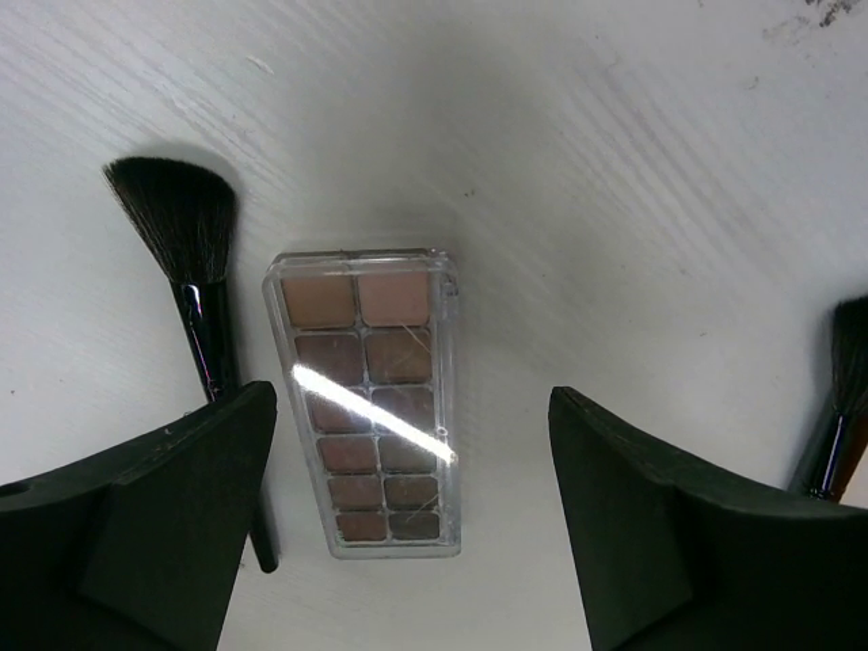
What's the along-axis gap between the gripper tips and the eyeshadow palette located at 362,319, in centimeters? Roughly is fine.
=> Projected onto the approach axis, the distance from the fingertips to the eyeshadow palette located at 362,319 comes to 2 cm.
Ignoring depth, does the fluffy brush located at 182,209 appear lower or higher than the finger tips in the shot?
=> In the shot, the fluffy brush located at 182,209 appears higher than the finger tips.
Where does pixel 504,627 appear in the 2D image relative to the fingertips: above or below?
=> Pixel 504,627 appears below the fingertips in the 2D image.
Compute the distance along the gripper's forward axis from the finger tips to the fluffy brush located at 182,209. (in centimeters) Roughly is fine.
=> In the pointing direction, the distance still to close between the jaws and the fluffy brush located at 182,209 is 2 cm.
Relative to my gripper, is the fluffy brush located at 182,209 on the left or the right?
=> Horizontally, the fluffy brush located at 182,209 is offset from the gripper to the left.
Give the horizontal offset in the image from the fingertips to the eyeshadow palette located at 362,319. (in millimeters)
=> Measured left/right from the fingertips, the eyeshadow palette located at 362,319 sits 14 mm left.
